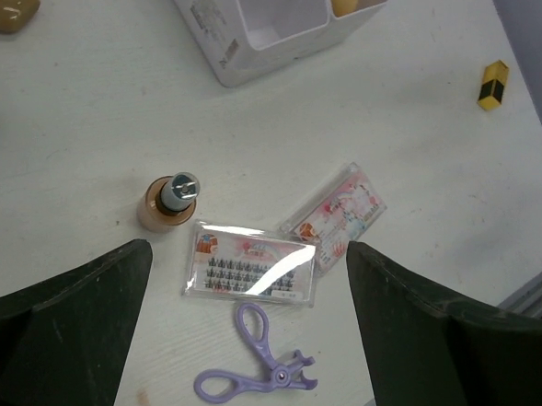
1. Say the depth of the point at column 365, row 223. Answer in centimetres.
That's 38.1 cm.
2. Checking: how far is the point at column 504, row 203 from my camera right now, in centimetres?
I'd say 51.9 cm.
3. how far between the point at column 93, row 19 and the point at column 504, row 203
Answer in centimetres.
Roughly 55.3 cm.
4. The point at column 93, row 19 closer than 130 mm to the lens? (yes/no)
no
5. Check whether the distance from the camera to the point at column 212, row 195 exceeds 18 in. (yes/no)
no
